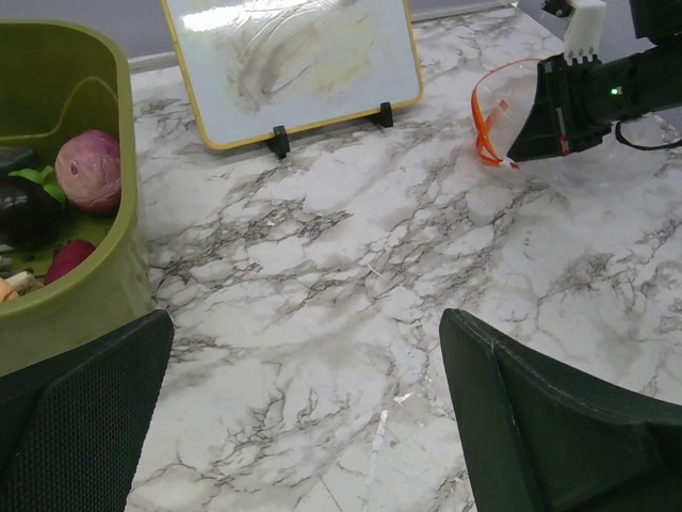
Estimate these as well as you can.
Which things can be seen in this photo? In view are a green bin of produce-like items, a yellow-edged white board, a marbled surface, dark gripper fingers, a black robotic device and clear plastic with an orange rim.
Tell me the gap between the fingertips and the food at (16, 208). 34.3 cm
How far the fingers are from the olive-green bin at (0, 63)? 40.0 cm
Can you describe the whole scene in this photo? The camera looks down over a white and grey marbled surface, with dark gripper fingers at the lower edges. A green container holding what look like fruits and vegetables stands on the left, and a smudged whiteboard with a yellow edge is propped up at the back. Black robotic hardware and some clear plastic with an orange rim are at the upper right.
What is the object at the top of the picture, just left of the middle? It is a smudged white board with a yellow edge, held up by small black feet.
